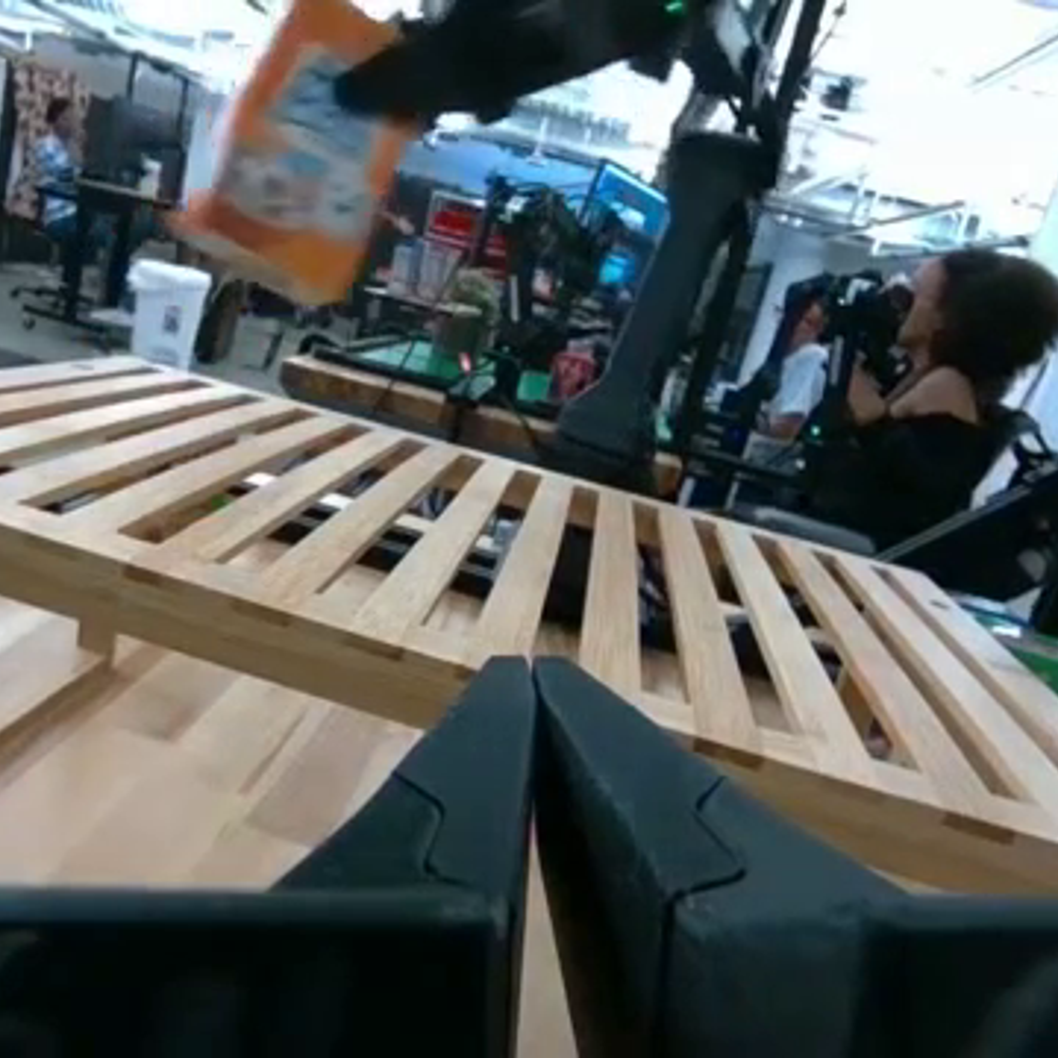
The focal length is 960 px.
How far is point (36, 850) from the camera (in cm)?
36.4
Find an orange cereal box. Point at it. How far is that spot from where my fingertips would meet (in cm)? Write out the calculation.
Where the fingertips would meet: pixel (541, 703), depth: about 11.0 cm
Orange cereal box: pixel (280, 218), depth: about 39.8 cm
Ahead = object depth - fingertip depth = 39.8 - 11.0 = 28.8 cm
Right of the fingertips: about -8.2 cm
Down from the fingertips: about -15.2 cm
Straight-line distance = sqrt(ahead^2 + right^2 + down^2) = sqrt(28.8^2 + (-8.2)^2 + (-15.2)^2) = 33.6 cm
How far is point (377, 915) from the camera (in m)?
0.035
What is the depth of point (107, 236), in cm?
476.5
